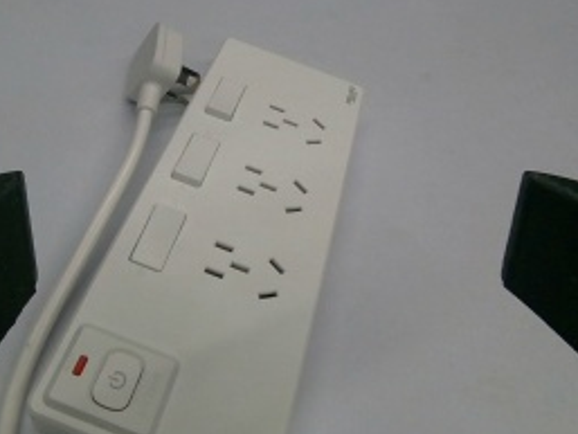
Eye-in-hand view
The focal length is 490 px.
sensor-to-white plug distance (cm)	24.4
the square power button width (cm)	1.2
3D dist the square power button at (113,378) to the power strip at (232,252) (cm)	6.6
